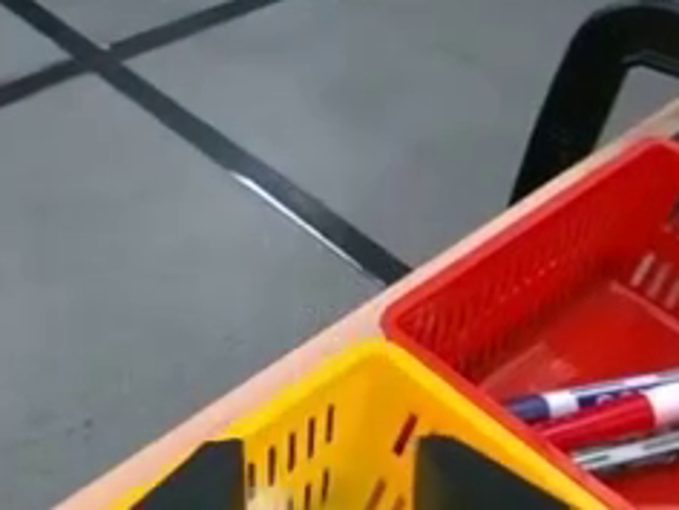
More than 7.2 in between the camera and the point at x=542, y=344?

yes

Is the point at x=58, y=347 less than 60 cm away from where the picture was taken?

no

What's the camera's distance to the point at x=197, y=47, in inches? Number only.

86.3

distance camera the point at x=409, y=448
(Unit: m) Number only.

0.242

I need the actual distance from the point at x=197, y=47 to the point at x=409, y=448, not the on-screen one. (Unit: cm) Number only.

205.2

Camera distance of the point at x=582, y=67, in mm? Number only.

484

